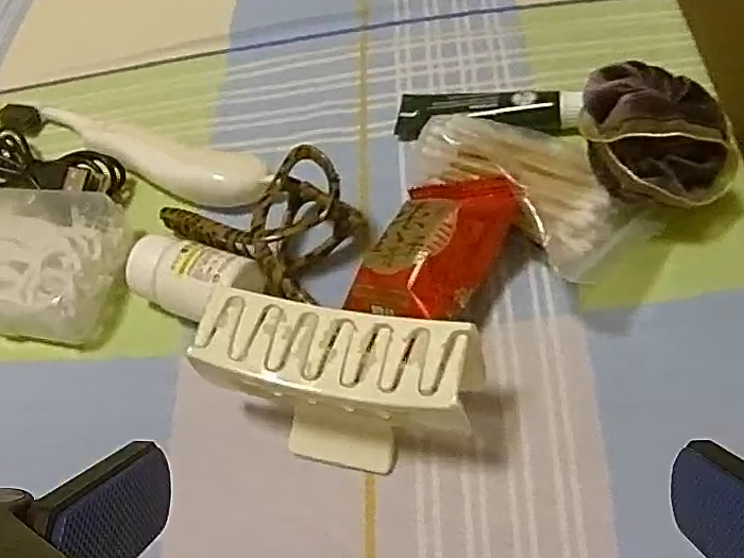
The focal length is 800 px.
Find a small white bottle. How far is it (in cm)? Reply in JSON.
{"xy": [180, 269], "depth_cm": 27.1}
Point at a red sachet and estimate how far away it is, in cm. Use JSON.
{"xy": [437, 255], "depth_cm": 25.4}
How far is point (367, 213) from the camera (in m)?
0.31
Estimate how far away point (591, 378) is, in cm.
25.6
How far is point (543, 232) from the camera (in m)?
0.27
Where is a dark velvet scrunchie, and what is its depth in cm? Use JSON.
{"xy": [655, 145], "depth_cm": 26.1}
